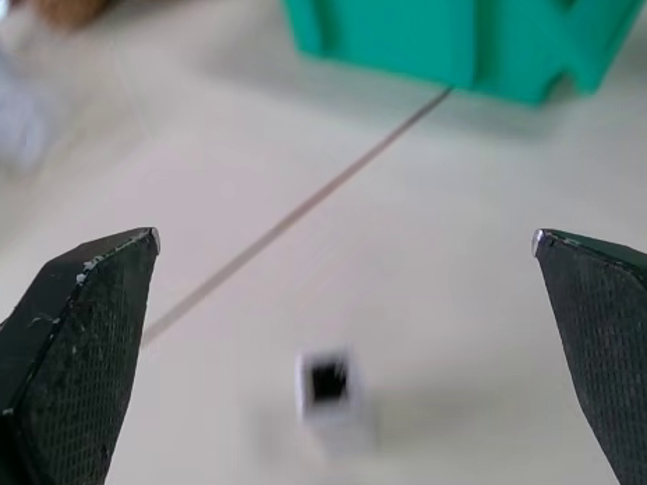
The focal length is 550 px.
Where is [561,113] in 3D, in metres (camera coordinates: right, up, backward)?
(0.105, 0.057, -0.244)

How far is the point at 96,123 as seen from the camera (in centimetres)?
31.2

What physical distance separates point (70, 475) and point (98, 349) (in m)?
0.016

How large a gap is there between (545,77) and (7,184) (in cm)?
28.1

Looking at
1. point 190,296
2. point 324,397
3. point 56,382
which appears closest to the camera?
point 56,382

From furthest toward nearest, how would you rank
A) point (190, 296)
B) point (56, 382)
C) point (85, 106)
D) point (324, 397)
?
1. point (85, 106)
2. point (190, 296)
3. point (324, 397)
4. point (56, 382)

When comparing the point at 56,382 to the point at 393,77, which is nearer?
the point at 56,382

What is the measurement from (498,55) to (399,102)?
5.1cm

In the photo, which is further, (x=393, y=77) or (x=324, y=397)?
(x=393, y=77)

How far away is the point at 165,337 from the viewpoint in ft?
0.679

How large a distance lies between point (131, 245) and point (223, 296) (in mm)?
132

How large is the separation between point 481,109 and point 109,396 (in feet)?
0.740

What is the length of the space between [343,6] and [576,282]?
22.4 centimetres

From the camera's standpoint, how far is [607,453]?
83 millimetres

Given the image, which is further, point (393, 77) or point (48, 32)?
point (48, 32)

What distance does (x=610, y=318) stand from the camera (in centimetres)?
8.1

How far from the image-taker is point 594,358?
0.087 meters

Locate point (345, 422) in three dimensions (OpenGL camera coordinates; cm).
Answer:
(0.6, -4.9, -15.4)

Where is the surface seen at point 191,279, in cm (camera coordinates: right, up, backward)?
(-5.4, -1.5, -22.4)

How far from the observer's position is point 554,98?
9.90 inches

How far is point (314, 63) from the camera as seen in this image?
0.996 feet

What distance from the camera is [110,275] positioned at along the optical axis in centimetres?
7.6

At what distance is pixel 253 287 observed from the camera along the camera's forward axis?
21.8 centimetres
